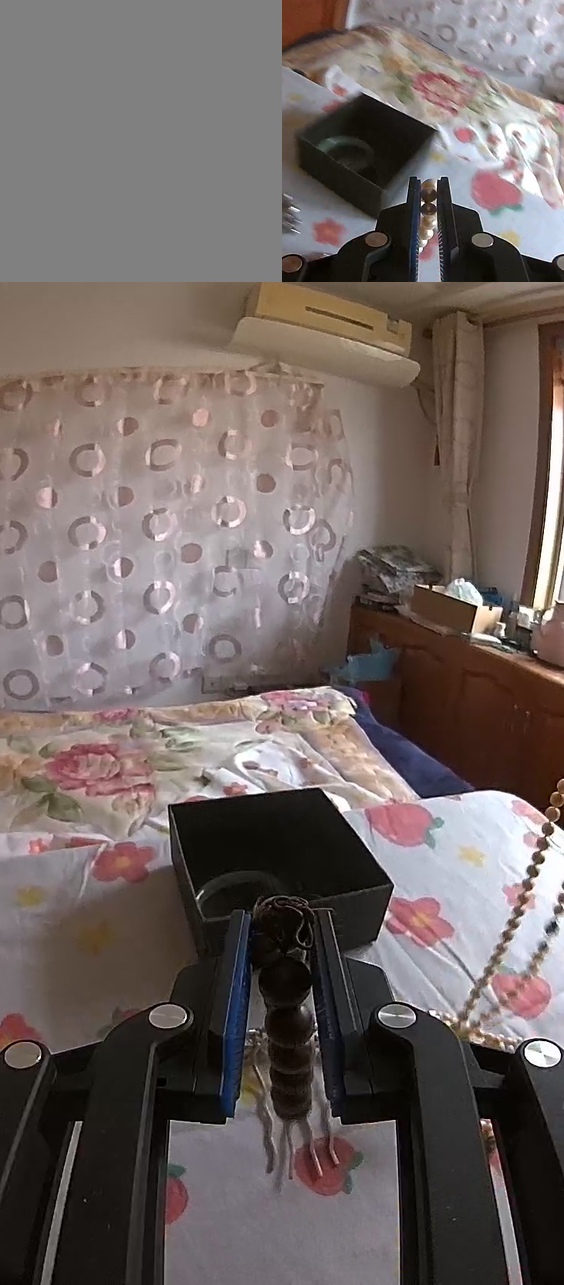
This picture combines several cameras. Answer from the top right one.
(1) Can you estimate how far the point at 298,47 is from the point at 479,21?
A: 3.402 metres
B: 1.367 metres
C: 5.366 metres
D: 2.156 metres
Solution: B
(2) Of the two, the point at 479,21 and the point at 283,163, which one is farther back?
A: the point at 479,21
B: the point at 283,163
Solution: A
(3) From the camera, how far is the point at 290,177?
A: 0.308 metres
B: 0.170 metres
Solution: A
(4) Please determine how far apart the point at 295,43 and the point at 366,85 are.
A: 0.450 metres
B: 0.735 metres
Solution: A
(5) From the point at 290,177, how far is the point at 283,163?
A: 0.026 metres
B: 0.044 metres
Solution: A
(6) Does the point at 365,171 sit beyond the 0.23 metres mark from the camera?
A: Yes
B: No
Solution: A
